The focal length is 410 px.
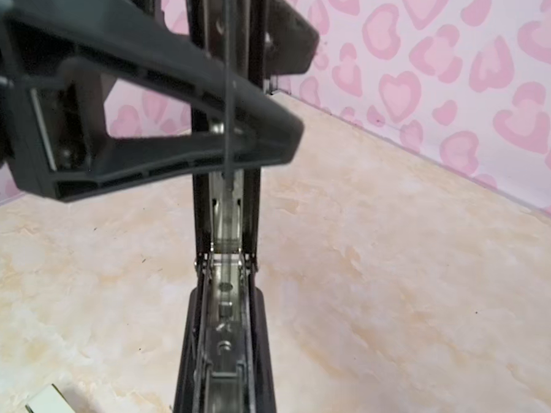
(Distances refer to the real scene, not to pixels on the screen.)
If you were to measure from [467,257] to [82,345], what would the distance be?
0.425m

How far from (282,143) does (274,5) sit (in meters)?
0.046

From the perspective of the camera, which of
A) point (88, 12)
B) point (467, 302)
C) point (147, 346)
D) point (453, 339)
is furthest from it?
point (467, 302)

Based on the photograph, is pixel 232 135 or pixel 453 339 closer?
pixel 232 135

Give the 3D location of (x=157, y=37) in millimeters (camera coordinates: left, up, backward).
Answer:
(28, 37, -97)

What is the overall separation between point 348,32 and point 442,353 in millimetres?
507

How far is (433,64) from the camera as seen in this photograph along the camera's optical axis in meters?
0.632

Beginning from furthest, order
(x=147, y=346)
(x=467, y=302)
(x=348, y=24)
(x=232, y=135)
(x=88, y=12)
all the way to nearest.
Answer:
(x=348, y=24), (x=467, y=302), (x=147, y=346), (x=232, y=135), (x=88, y=12)

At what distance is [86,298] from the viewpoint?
42.2 cm

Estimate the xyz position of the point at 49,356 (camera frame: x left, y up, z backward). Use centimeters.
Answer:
(22.1, -13.7, -36.5)

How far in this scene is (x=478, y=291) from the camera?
45.3 centimetres

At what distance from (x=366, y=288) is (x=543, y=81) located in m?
0.317

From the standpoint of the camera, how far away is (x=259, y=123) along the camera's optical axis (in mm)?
114

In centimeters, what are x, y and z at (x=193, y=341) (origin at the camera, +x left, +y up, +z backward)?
(2.6, -4.0, -12.6)

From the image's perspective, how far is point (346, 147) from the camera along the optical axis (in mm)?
672

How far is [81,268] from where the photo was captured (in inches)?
18.01

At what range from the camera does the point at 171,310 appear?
41.7 cm

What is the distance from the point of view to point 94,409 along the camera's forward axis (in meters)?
0.329

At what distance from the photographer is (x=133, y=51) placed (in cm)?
9.3

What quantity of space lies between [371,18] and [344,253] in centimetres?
37.5

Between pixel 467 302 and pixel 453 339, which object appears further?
pixel 467 302

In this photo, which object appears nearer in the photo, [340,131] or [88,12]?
[88,12]

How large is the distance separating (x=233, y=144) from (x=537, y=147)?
1.845 feet
